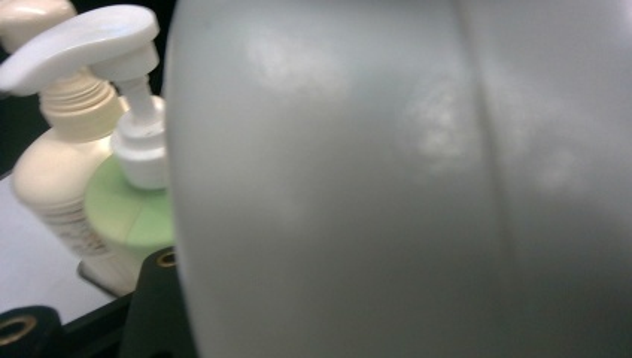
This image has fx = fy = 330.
- farther of pixel (91, 239) and pixel (63, 302): Pixel (63, 302).
- distance between pixel (63, 302) and pixel (52, 303): 0.9 cm.
- pixel (52, 303) distance to camera: 29.7 cm.
- estimated 3D distance, pixel (57, 303) to pixel (91, 239): 17.3 cm.
- pixel (57, 303) z-depth: 29.7 cm.
